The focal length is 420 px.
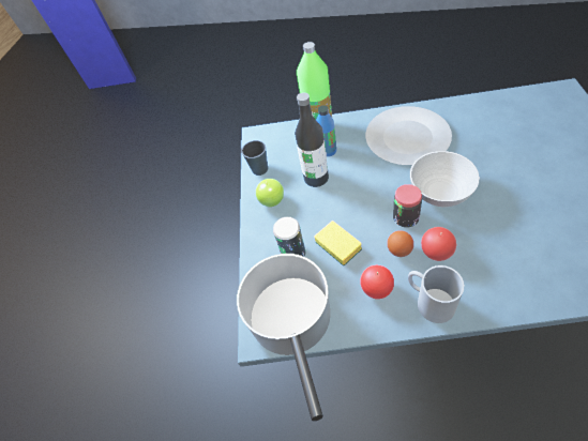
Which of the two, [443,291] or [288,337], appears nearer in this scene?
[288,337]

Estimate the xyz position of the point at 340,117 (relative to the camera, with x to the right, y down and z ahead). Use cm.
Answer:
(15.7, -34.8, 140.0)

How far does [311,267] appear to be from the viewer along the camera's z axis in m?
0.981

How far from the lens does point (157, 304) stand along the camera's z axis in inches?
76.01

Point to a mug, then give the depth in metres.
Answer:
(440, 289), 0.989 metres

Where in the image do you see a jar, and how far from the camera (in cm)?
(407, 206), 103.3 cm

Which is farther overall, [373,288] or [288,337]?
[373,288]

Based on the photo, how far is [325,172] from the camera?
1.208m

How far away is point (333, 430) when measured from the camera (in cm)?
152.1

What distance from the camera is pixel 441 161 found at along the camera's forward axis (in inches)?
45.95

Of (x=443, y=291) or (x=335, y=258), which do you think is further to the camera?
(x=335, y=258)

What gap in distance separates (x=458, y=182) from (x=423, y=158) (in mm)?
119

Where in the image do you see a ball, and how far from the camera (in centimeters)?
(400, 243), 101.4 centimeters

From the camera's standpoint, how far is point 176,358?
177.2 cm

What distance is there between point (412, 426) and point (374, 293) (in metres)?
0.800

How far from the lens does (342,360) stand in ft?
5.440

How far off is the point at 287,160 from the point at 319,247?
1.129ft

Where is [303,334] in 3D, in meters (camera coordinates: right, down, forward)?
(0.022, 0.237, 0.883)

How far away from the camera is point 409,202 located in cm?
102.7

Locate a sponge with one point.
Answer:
(337, 243)

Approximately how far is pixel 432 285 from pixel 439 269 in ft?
0.252
